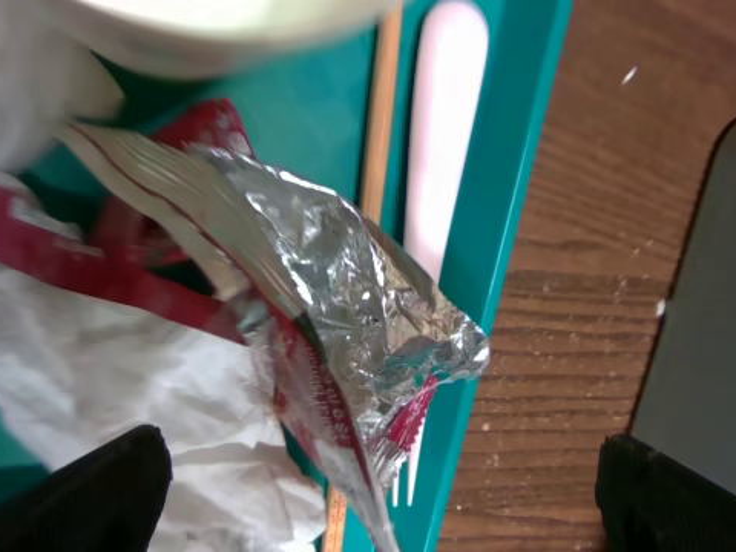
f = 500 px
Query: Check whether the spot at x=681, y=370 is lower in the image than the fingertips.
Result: No.
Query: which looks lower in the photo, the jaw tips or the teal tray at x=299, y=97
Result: The jaw tips are lower in the photo.
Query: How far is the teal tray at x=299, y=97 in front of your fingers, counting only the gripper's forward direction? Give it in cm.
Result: 7.7cm or so.
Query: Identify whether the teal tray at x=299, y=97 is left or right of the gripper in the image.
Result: I'd say left.
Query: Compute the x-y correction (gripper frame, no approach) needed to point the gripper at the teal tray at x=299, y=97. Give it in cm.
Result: It's 2.3cm to the left and 5.6cm up in the gripper's frame.
